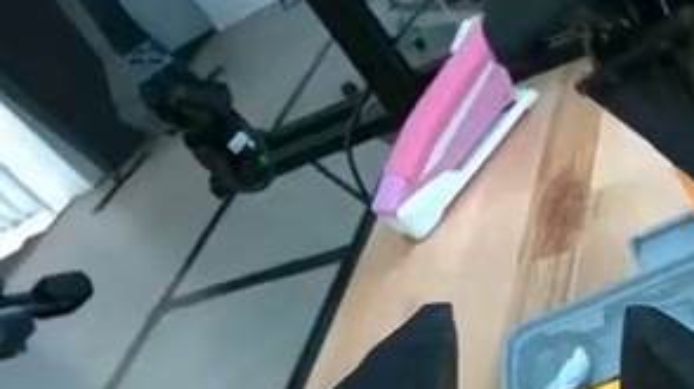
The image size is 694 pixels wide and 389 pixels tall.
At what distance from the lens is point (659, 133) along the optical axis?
0.300 meters

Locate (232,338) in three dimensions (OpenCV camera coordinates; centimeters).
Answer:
(-35.2, 46.2, 255.7)

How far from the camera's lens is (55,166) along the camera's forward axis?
4.675 metres

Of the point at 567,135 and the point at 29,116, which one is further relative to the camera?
the point at 29,116

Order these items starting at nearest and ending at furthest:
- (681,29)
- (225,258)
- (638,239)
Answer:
1. (681,29)
2. (638,239)
3. (225,258)

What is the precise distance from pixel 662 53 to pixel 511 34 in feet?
0.210

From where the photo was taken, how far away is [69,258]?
14.231 ft

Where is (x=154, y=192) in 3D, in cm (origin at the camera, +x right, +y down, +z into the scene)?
(-100.0, -1.0, 437.0)

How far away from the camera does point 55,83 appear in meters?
4.294

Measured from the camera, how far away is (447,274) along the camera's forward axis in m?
0.529

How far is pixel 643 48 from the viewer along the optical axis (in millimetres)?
284

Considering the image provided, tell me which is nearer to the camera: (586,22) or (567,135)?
(586,22)

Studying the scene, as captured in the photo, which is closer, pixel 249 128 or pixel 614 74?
pixel 614 74

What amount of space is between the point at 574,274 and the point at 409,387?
39.0 centimetres

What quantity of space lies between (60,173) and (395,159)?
439.9cm

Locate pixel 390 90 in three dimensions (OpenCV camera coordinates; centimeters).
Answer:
(4.4, -9.9, 73.7)

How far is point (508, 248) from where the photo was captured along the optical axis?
1.662 feet

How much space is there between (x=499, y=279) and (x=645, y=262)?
0.104m

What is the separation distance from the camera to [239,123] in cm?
88.5

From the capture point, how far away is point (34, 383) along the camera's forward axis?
10.904 ft

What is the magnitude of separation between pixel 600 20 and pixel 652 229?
0.189 m

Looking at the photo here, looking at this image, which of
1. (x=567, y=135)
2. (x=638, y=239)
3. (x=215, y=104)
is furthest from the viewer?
(x=215, y=104)

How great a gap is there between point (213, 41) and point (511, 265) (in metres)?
5.122
